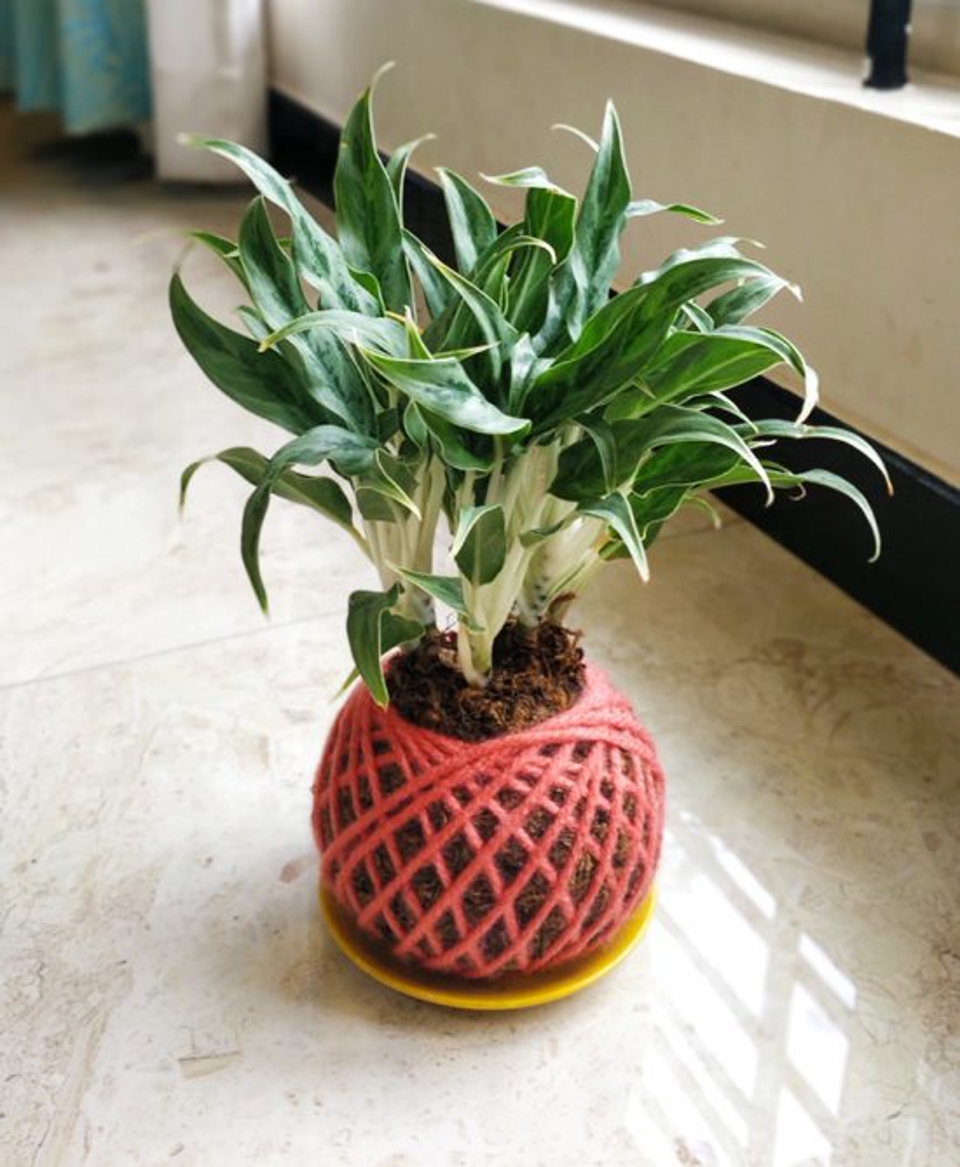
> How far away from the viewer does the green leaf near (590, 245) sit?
Around 72 centimetres.
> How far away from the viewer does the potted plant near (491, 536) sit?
Around 71 centimetres.
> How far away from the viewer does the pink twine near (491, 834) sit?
Around 73 centimetres.
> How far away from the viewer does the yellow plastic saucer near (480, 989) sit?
Around 77 centimetres.
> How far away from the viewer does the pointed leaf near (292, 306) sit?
Around 73 centimetres.
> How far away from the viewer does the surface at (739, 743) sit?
Around 93 centimetres.
